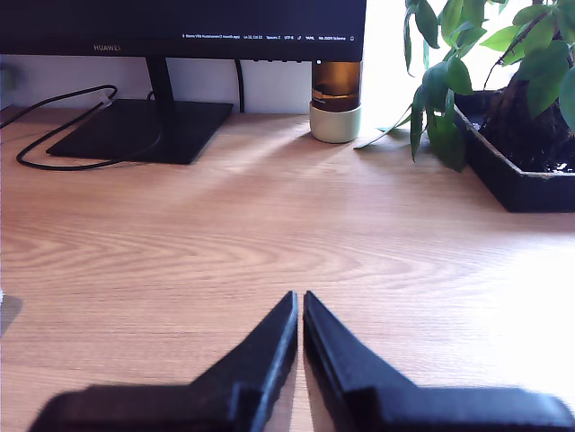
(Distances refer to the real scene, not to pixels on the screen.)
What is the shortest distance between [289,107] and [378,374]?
53.8 cm

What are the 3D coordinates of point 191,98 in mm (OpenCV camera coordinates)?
(-149, -175, 595)

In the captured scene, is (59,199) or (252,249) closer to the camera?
(252,249)

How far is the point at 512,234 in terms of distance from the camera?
0.34 metres

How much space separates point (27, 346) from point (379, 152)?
0.37 meters

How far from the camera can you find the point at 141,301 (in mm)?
285

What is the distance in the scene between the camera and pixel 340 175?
0.42 meters

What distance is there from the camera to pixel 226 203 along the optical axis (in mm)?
380

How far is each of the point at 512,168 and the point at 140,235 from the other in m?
0.33

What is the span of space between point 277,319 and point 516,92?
16.12 inches

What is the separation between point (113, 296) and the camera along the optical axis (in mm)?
289

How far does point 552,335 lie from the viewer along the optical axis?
252mm

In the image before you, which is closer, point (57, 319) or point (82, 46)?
point (57, 319)

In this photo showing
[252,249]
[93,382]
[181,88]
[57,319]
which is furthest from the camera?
[181,88]

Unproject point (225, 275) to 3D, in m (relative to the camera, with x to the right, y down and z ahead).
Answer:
(-0.050, 0.043, 0.302)

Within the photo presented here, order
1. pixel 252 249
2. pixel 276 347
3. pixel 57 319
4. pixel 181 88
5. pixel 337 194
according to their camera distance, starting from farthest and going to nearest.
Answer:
pixel 181 88, pixel 337 194, pixel 252 249, pixel 57 319, pixel 276 347

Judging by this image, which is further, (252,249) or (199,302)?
(252,249)

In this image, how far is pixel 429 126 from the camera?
1.480ft

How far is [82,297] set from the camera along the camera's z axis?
288 mm

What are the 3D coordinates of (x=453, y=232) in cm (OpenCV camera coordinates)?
(13.3, 1.2, 33.9)

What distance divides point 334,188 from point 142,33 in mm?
261

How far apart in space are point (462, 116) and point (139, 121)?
15.46 inches

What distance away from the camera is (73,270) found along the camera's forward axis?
1.022 feet
